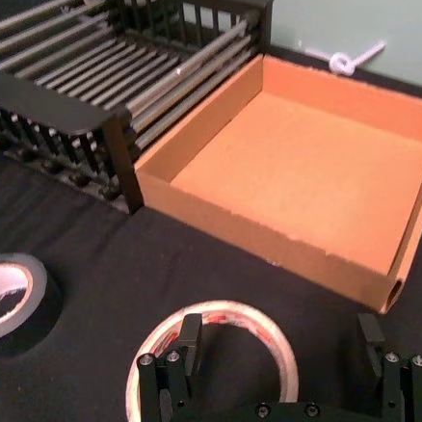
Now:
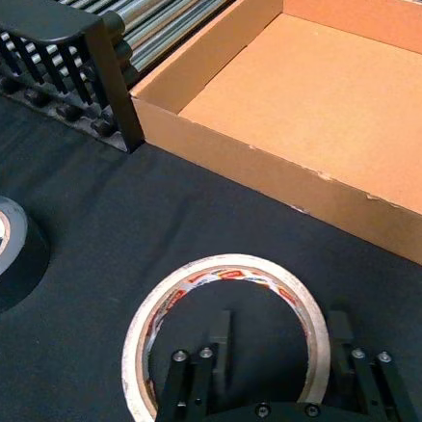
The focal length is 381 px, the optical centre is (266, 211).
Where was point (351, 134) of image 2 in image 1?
[318, 197]
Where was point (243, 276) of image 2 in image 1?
[227, 319]
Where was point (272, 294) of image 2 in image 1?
[250, 335]
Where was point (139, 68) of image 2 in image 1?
[141, 146]
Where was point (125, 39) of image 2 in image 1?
[132, 124]
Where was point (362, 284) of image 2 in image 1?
[325, 325]
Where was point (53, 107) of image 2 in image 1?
[66, 175]
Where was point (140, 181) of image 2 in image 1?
[139, 239]
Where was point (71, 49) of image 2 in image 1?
[88, 134]
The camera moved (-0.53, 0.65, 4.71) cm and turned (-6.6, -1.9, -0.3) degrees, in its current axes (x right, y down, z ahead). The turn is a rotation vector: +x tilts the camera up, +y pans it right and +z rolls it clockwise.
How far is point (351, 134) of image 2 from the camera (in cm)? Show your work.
Same point in image 1: (318, 197)
Lens distortion: small
Corrected for the turn = (318, 197) rotated by (6.6, 1.9, 0.3) degrees = (332, 153)
Shift in x = 332 - 351 = -19 px
Pixels from centre = 332 - 266 = 66 px
Depth = (focal length × move right - pixels from centre × move ahead) / shift = (381 × (-0.53) - 66 × 4.71) / (-19) = (-201.93 - 310.86) / (-19) = -512.79 / (-19) = 27.0 cm
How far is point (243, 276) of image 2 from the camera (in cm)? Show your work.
Same point in image 1: (227, 319)
Lens distortion: small
Corrected for the turn = (227, 319) rotated by (6.6, 1.9, 0.3) degrees = (240, 272)
Shift in y = 272 - 276 = -4 px, too small to triangulate
Depth ≈ 19.9 cm
